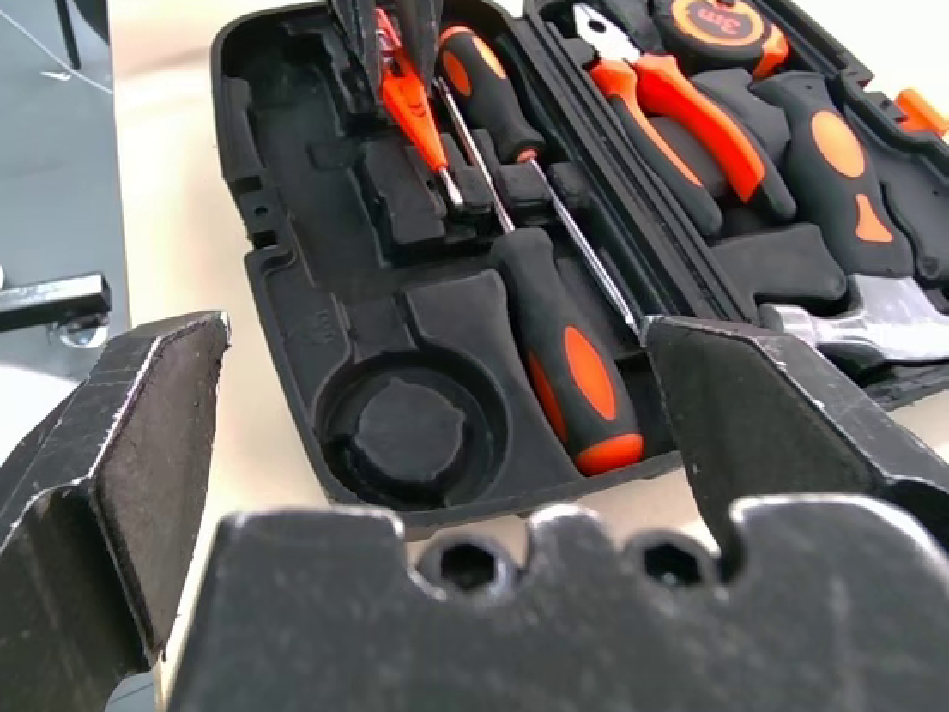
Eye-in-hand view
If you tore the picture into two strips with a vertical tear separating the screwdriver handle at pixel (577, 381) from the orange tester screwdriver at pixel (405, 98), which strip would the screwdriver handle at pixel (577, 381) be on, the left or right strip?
right
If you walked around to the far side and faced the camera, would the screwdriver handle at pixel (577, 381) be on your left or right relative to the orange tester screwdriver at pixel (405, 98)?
left
